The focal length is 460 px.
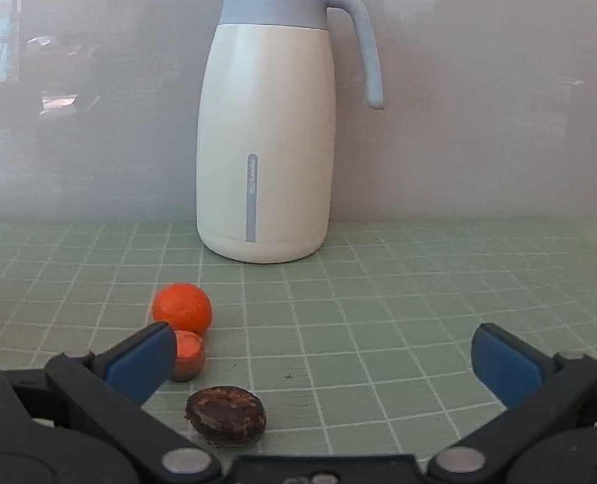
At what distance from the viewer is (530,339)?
12.45 inches

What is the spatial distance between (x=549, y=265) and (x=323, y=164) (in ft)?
0.86

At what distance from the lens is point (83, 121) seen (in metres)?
0.47

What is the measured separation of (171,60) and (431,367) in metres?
0.39

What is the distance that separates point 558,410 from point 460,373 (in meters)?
0.23

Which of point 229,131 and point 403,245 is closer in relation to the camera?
point 229,131

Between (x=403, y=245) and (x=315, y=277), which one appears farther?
(x=403, y=245)

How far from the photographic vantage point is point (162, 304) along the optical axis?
11.41 inches

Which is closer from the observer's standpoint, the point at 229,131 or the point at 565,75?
the point at 229,131

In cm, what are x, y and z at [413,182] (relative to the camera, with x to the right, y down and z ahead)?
(13.5, -6.9, 53.2)

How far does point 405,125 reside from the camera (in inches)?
19.96

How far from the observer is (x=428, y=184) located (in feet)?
1.76

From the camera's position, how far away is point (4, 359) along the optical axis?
0.26 metres

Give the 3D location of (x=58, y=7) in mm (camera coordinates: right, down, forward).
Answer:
(-269, -253, 414)

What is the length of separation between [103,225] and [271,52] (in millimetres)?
256

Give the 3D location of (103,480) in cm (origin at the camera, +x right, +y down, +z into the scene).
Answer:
(-2.6, 3.2, 5.1)

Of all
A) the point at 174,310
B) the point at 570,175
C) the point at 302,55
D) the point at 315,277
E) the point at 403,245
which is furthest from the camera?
the point at 570,175

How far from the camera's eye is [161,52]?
1.480ft

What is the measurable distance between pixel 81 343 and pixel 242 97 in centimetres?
22.8

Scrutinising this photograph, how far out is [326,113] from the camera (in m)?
0.39

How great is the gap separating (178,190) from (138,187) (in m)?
0.05

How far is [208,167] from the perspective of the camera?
400 mm

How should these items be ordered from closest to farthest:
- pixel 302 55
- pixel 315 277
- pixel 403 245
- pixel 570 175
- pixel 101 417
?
pixel 101 417
pixel 302 55
pixel 315 277
pixel 403 245
pixel 570 175
